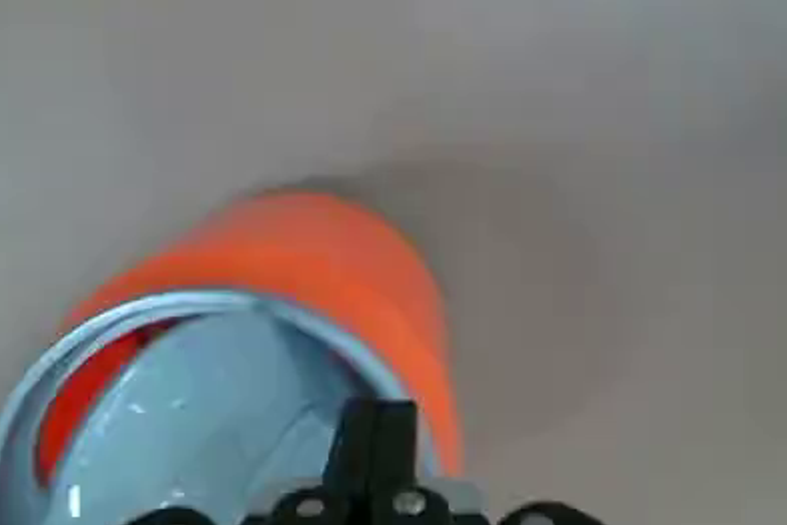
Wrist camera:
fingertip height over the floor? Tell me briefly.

The fingertips are 32.3 centimetres off the floor.

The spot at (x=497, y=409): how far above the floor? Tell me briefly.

Relative to the floor, the height of the spot at (x=497, y=409) is 0.0 centimetres.

